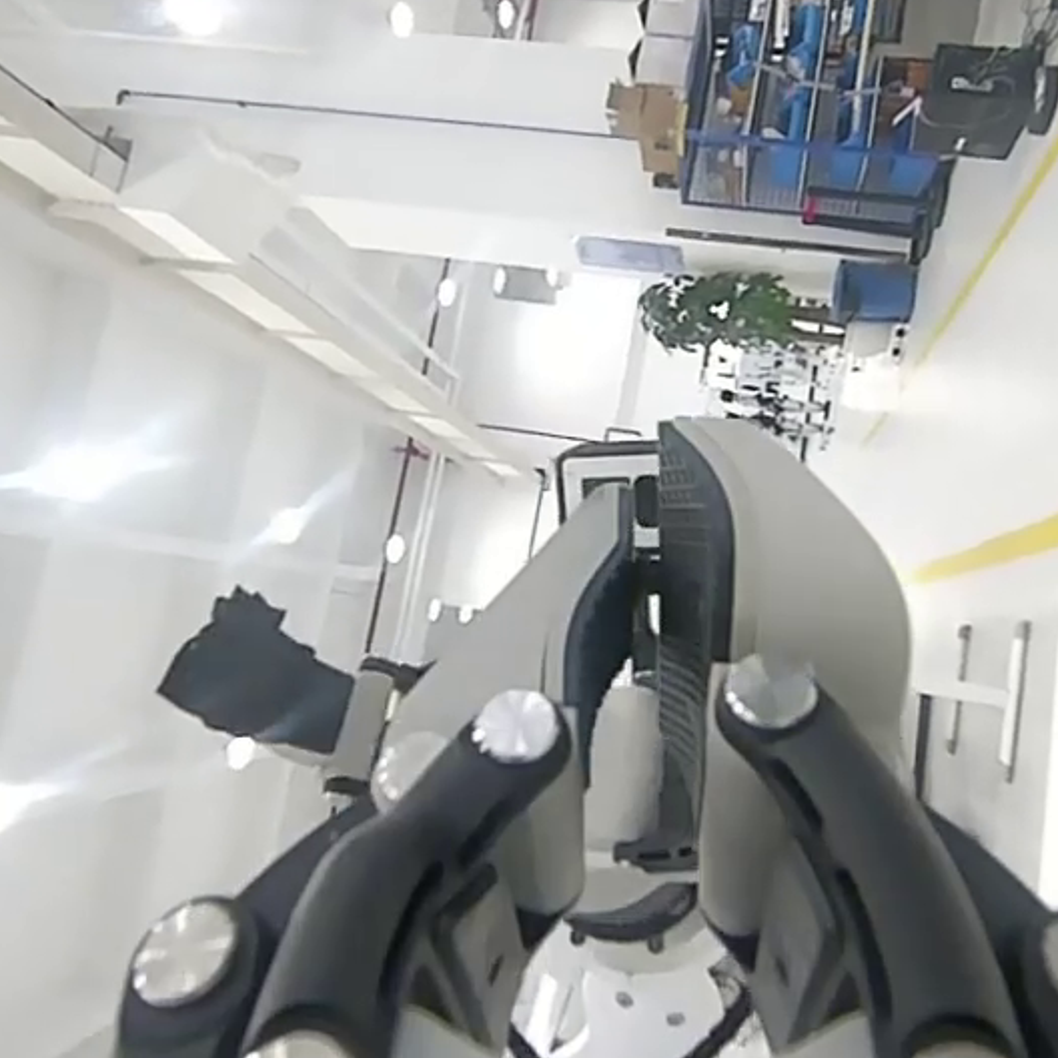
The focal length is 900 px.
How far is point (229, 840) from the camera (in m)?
6.738
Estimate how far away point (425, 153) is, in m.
5.631
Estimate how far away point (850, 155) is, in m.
5.045
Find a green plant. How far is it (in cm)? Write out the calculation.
Pixel: (692, 307)
Endpoints: (640, 318), (795, 302)
Apparent size = √((795 - 640)² + (318 - 302)²) = 156 px
Real size ≈ 105.2 cm
Depth = focal length × real size / apparent size = 900 × 105.2 / 156 = 606.9 cm
